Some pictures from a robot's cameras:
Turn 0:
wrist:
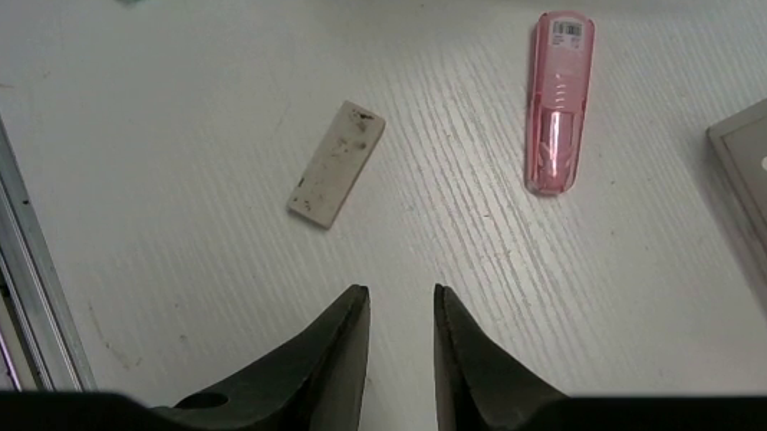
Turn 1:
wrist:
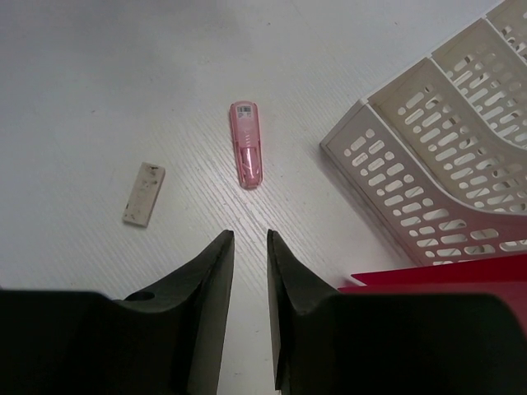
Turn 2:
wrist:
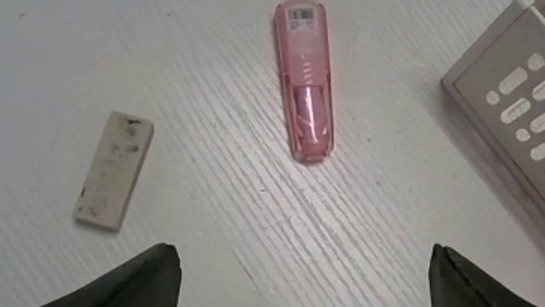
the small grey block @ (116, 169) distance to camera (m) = 0.27
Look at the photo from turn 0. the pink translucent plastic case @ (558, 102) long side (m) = 0.09
